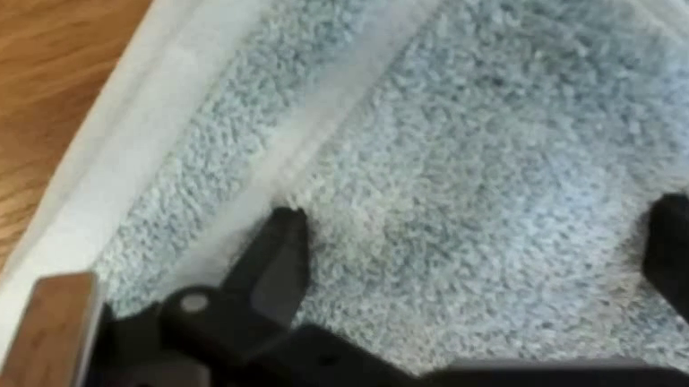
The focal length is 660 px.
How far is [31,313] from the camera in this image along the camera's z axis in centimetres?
10.7

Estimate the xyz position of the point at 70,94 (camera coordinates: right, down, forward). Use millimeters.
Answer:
(-59, -22, 143)

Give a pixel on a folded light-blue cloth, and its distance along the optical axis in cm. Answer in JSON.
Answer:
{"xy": [506, 81], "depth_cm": 13.1}

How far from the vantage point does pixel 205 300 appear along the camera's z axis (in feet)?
0.36

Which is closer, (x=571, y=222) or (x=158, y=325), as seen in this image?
(x=158, y=325)

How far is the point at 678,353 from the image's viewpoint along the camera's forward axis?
15.8cm

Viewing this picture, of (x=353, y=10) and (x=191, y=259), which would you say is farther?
(x=191, y=259)

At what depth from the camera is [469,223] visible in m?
0.14

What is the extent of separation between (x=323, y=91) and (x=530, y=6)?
0.04 meters

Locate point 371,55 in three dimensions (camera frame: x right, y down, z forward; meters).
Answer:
(0.005, -0.028, 0.132)

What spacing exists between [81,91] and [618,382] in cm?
11.8

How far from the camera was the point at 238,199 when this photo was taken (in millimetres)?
146

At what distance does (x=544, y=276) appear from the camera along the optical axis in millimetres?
150

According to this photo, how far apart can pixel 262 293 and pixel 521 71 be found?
0.07 meters

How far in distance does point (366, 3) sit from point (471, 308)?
0.245 ft

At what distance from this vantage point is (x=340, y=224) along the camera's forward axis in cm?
14.7

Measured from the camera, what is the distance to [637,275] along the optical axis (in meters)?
0.15
